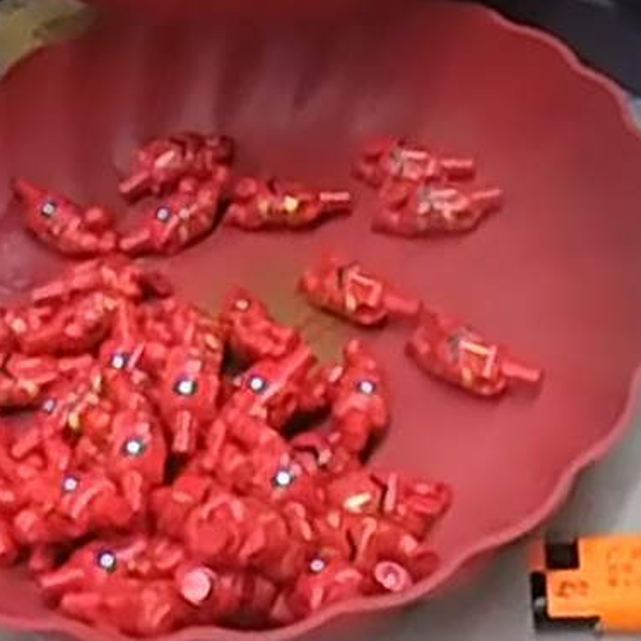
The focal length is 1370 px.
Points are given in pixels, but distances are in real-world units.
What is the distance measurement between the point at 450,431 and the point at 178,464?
0.08 meters

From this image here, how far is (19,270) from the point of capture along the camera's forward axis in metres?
0.46

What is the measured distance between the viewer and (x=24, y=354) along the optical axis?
1.376ft

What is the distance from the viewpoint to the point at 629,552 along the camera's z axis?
34.9 centimetres

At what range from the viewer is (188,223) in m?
0.45

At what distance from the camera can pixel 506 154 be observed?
443 mm

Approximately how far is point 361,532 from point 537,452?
0.06m

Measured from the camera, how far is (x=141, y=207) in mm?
476

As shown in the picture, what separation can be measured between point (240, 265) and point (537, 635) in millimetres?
163

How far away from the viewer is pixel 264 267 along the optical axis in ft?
1.47

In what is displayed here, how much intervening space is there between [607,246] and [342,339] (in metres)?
0.09

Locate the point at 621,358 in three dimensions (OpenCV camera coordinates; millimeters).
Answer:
(85, 10, 389)

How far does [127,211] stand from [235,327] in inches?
3.42

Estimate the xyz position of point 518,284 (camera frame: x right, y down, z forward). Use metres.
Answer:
(0.061, -0.011, 0.421)

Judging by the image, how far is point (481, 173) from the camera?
0.45 meters

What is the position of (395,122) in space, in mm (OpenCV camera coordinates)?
(26, -68, 463)

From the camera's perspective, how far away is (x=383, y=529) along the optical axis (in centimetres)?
35.6
